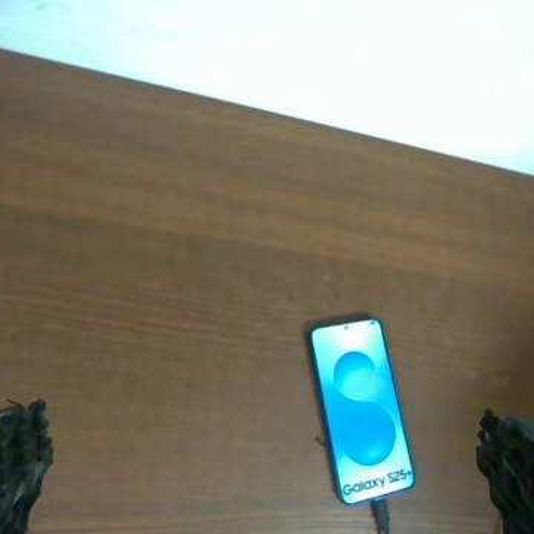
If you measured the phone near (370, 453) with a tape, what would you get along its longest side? approximately 16.0 centimeters
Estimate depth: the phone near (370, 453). approximately 43.6 centimeters
